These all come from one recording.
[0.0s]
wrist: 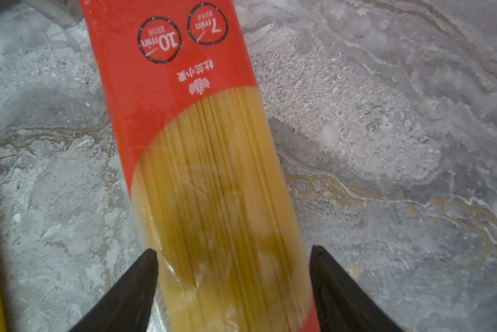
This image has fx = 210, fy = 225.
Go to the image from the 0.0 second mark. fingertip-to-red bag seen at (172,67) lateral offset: 0.03 metres to the left
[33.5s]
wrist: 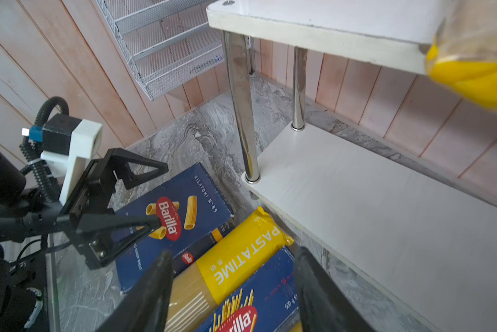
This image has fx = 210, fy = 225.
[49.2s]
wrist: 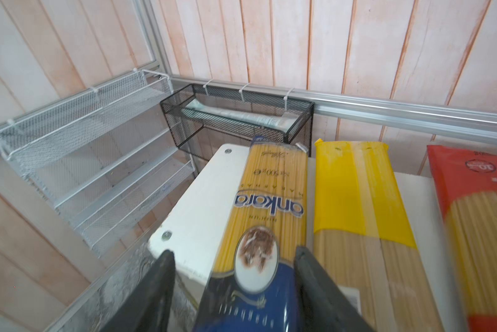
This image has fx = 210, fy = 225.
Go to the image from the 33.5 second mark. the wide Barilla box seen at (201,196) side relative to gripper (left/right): left
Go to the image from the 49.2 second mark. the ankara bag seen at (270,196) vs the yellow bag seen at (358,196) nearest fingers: the ankara bag
